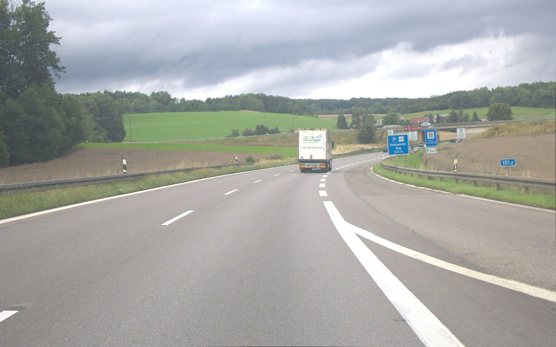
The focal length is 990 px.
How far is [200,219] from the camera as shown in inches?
933

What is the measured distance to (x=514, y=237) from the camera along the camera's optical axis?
18.7 meters

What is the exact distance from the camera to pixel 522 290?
11.5 m

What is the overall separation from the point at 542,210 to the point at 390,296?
17.7m

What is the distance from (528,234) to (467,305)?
9572mm

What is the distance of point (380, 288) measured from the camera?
11709mm

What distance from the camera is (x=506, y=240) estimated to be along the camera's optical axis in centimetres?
1802

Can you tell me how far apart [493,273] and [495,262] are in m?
1.43

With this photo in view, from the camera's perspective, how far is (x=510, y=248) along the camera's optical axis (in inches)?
655

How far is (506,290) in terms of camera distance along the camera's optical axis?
11354mm

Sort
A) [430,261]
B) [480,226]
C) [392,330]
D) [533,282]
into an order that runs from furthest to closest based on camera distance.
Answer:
[480,226] → [430,261] → [533,282] → [392,330]

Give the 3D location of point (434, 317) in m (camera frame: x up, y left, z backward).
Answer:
(-1.40, -1.52, -9.51)

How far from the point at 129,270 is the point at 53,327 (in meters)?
4.29

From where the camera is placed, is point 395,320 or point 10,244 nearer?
point 395,320

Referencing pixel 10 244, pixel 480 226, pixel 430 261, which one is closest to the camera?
pixel 430 261

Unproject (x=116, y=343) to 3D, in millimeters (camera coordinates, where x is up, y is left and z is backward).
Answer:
(-1405, 1292, -8052)

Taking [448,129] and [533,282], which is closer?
[533,282]

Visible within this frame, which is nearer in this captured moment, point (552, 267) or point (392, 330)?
point (392, 330)

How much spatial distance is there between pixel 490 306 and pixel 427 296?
0.89m

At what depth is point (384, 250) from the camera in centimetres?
1634

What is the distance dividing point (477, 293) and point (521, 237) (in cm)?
780

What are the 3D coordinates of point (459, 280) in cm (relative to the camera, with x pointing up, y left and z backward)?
(-137, -227, -1230)

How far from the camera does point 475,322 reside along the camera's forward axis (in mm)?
9212
